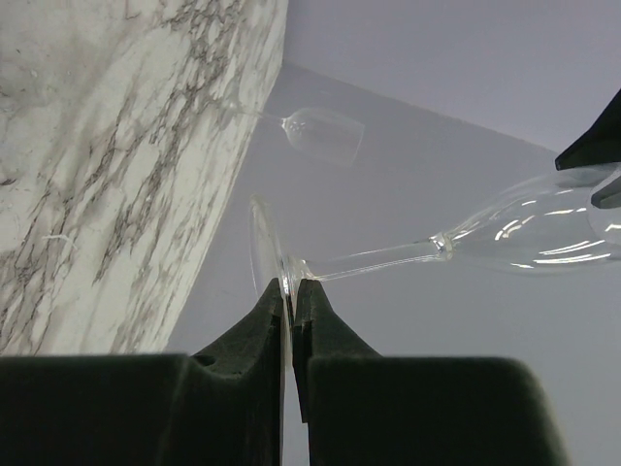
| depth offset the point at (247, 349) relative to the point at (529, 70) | -61.5 centimetres |
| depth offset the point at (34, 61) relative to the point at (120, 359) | 13.9 centimetres |
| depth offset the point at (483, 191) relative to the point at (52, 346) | 54.6 centimetres |
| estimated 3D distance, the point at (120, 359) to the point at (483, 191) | 87.5 centimetres |
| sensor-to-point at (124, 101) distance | 25.7 centimetres |
